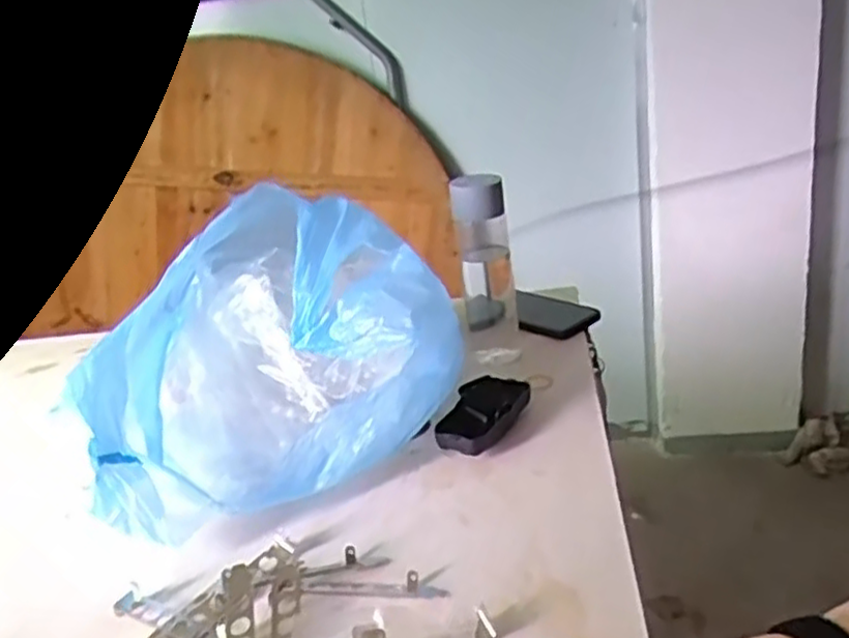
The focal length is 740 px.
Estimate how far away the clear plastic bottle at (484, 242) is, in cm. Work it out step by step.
Opposite edges: (472, 173), (489, 328)
True size ≈ 16.9 cm
Size in the image = √((489 - 472)² + (328 - 173)²) = 156 px
Depth = focal length × true size / size in the image = 740 × 16.9 / 156 = 80.2 cm
